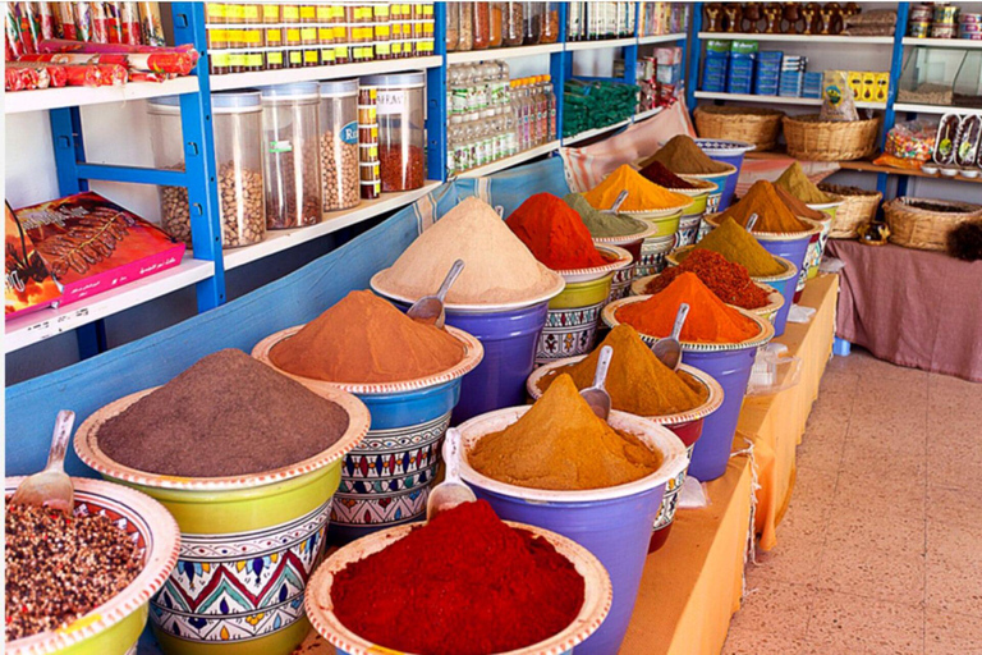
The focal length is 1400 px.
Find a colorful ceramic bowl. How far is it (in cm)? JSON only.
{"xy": [390, 443], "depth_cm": 218.1}
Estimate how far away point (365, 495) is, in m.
2.197
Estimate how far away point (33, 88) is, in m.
2.075
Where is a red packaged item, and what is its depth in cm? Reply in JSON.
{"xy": [96, 244], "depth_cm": 234.1}
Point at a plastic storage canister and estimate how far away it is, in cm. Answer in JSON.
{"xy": [229, 165], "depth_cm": 259.6}
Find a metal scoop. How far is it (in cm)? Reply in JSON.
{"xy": [53, 473], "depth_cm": 174.9}
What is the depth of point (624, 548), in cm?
200.7
